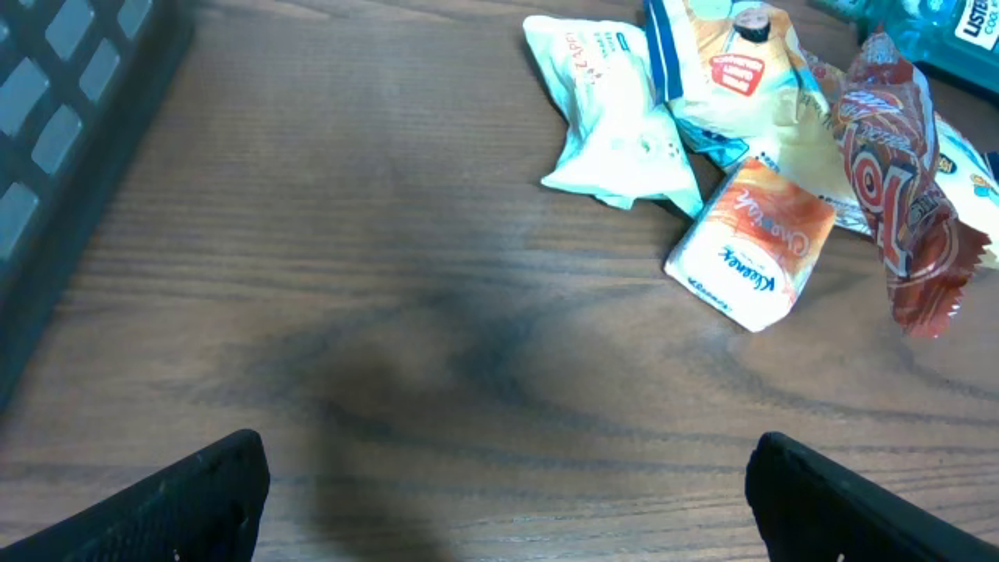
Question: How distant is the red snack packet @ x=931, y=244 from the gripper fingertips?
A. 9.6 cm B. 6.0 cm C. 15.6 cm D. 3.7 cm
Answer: C

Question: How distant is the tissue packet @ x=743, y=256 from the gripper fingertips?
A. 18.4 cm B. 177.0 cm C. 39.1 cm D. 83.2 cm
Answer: A

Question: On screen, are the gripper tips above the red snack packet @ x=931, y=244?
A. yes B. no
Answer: B

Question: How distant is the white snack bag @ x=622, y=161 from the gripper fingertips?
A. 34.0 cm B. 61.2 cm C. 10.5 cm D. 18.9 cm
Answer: D

